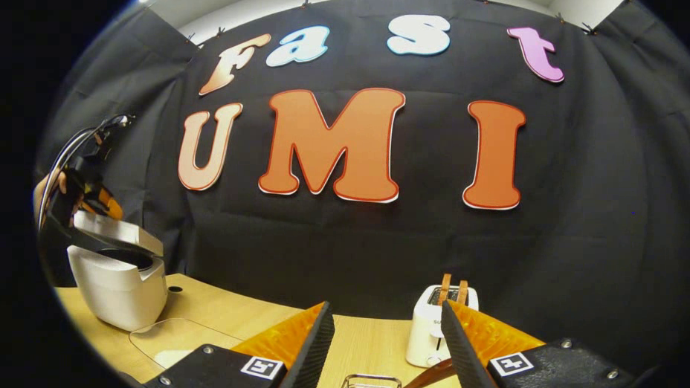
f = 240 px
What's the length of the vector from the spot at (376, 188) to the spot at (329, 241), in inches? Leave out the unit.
7.3
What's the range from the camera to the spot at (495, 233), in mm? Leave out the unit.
476
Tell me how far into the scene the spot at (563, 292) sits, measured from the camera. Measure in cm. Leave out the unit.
37.7
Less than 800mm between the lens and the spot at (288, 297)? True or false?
True
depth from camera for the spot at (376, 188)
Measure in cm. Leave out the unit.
52.7
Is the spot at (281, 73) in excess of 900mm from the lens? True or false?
False
